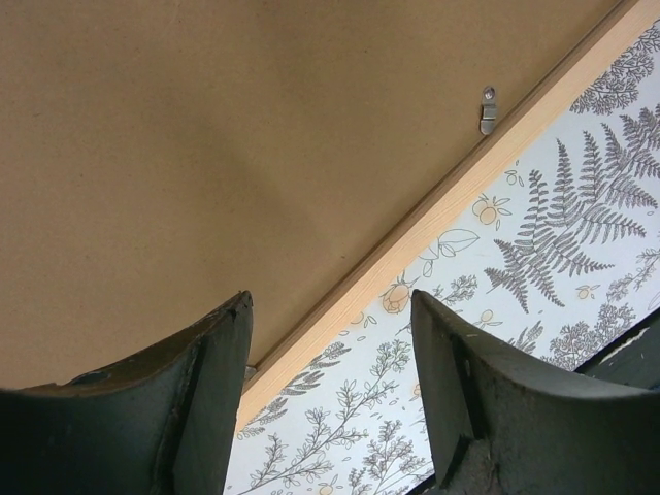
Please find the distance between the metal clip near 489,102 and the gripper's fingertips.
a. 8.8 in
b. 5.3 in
b.
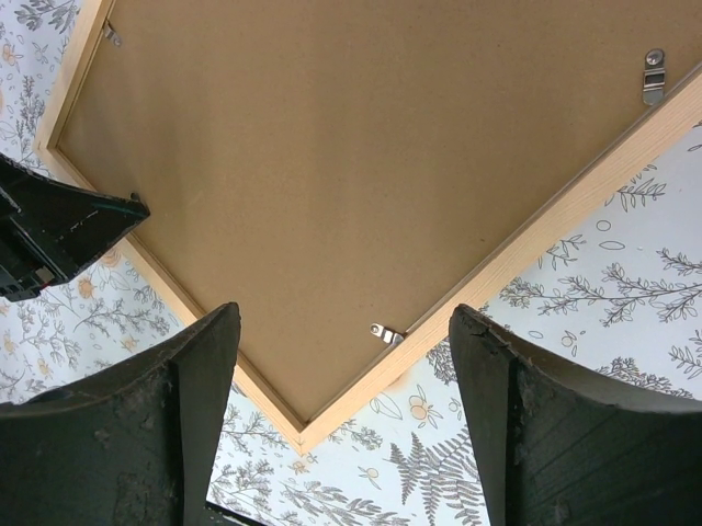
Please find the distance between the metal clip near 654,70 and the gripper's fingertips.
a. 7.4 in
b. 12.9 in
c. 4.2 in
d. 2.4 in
a.
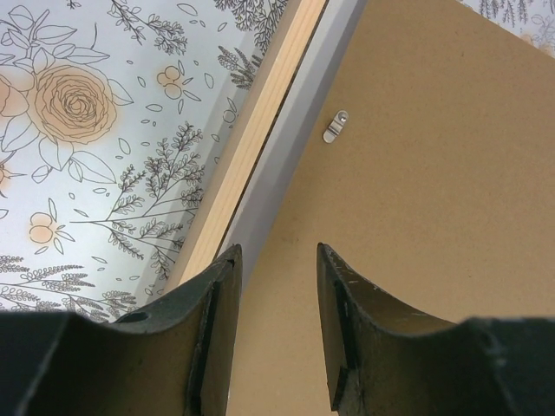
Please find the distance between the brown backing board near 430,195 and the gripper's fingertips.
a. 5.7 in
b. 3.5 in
a.
